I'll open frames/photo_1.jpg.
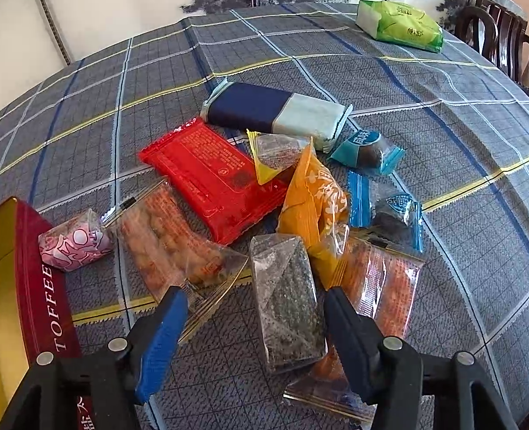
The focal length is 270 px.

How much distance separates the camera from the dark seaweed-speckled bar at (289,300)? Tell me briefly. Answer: Roughly 10.9 centimetres.
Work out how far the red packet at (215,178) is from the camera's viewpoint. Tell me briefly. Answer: It's 17.4 centimetres away.
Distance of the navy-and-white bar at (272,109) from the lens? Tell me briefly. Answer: It's about 20.6 centimetres away.
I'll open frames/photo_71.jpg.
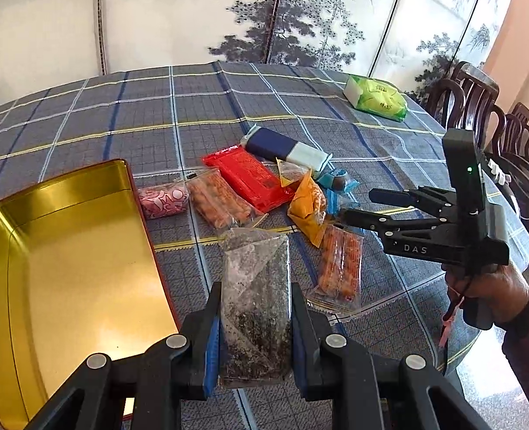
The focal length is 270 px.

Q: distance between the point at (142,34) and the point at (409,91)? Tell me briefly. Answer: I'd say 115.8 centimetres.
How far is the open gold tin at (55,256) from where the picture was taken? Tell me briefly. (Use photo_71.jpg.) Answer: The depth is 21.2 centimetres.
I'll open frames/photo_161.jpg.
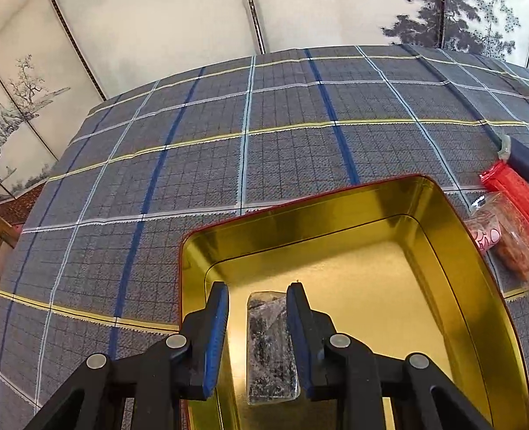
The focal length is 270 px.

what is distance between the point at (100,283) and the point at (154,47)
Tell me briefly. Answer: The distance is about 62.6 centimetres.
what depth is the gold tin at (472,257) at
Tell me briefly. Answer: Close to 12.4 centimetres.
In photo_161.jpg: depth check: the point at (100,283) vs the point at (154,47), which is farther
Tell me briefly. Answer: The point at (154,47), it's more distant.
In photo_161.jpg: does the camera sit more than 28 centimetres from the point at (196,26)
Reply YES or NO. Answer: YES
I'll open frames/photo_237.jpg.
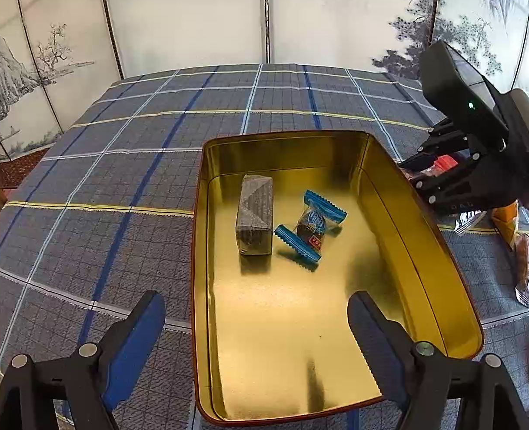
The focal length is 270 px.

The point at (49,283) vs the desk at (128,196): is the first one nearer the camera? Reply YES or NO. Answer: YES
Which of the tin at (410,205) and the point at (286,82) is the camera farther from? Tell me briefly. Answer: The point at (286,82) is deeper.
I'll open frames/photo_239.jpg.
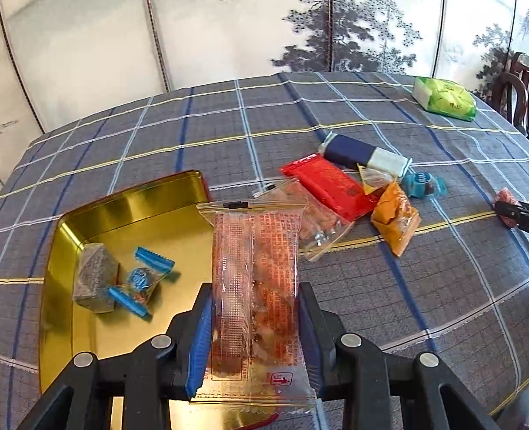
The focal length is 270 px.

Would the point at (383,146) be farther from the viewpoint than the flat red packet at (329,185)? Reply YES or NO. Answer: YES
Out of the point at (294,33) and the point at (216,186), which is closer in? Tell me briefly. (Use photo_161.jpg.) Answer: The point at (216,186), I think.
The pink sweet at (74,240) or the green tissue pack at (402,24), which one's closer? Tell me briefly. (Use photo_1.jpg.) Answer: It looks like the pink sweet is nearer.
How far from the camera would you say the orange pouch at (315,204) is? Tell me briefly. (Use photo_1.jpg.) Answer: 13.5 centimetres or so.
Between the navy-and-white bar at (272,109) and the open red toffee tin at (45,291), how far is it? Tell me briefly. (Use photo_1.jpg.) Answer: Close to 21.2 centimetres.
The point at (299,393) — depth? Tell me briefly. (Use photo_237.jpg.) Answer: Close to 14.4 centimetres.
